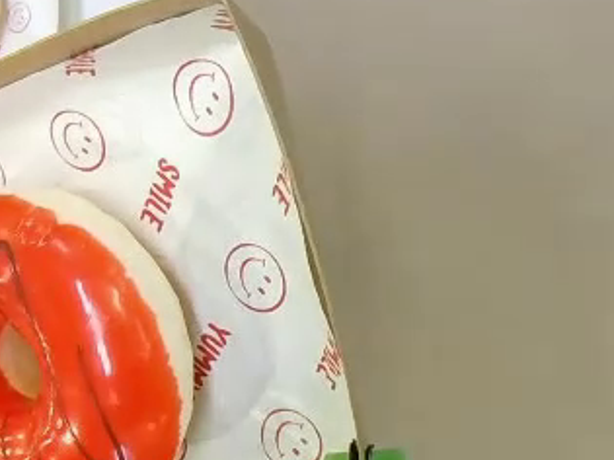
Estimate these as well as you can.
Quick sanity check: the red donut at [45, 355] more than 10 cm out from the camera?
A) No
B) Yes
B
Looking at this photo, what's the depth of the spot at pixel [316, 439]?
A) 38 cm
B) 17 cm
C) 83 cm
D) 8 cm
B
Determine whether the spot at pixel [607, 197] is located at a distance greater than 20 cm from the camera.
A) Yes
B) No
A
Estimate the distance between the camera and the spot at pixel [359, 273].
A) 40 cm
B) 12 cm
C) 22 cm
A
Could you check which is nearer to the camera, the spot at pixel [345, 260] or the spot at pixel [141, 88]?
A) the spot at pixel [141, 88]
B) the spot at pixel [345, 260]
A
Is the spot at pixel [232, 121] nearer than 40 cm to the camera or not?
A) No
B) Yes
B
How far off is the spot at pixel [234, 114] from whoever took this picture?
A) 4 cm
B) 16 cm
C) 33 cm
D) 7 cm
B
